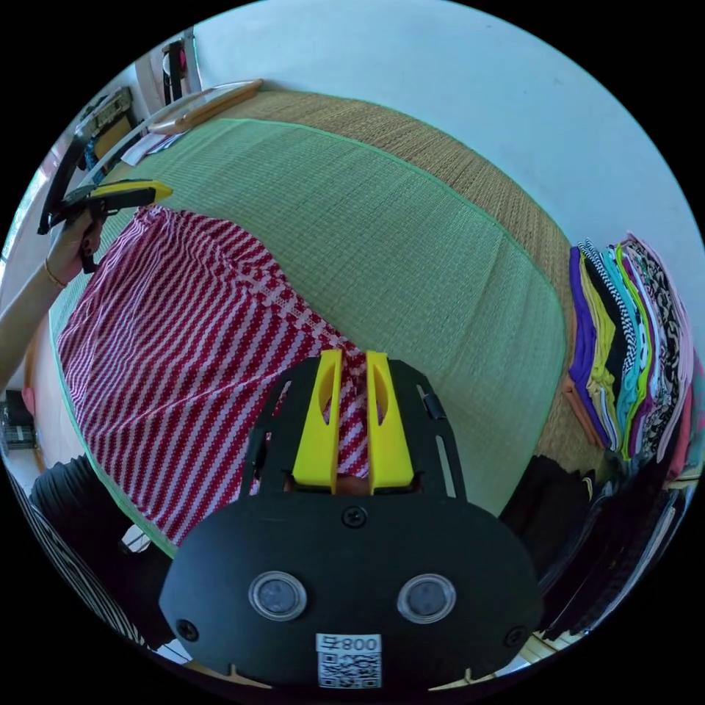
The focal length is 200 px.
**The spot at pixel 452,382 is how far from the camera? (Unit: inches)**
9.7 inches

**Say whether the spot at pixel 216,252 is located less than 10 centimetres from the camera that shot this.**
no

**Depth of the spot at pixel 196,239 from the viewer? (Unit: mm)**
211 millimetres

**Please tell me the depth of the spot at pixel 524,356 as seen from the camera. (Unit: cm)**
26.9 centimetres

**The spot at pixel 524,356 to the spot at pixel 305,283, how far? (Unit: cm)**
35.6 centimetres

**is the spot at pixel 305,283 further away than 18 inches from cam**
no

